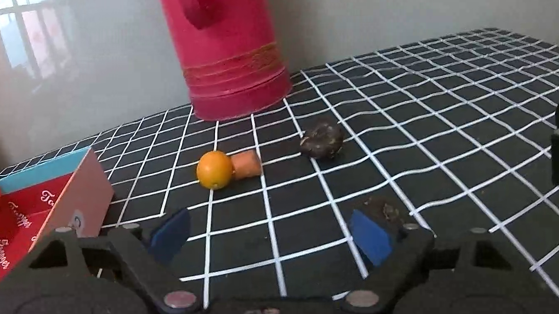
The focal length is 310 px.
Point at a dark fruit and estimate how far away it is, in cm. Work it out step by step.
Location: (320, 141)
Endpoints: (303, 136), (342, 144)
Size in pixels = √((342 − 303)² + (144 − 136)²) = 40 px
Physical size ≈ 3.5 cm
Distance = focal length × physical size / size in pixels = 310 × 3.5 / 40 = 27.1 cm
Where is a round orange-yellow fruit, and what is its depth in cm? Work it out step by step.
Location: (214, 167)
Endpoints: (215, 150), (215, 189)
Size in pixels = 189 − 150 = 39 px
Physical size ≈ 3.3 cm
Distance = focal length × physical size / size in pixels = 310 × 3.3 / 39 = 26.2 cm
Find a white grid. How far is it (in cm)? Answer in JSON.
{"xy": [493, 54], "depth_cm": 40.1}
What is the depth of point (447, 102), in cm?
30.3
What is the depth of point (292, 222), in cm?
21.1
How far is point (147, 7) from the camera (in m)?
0.460
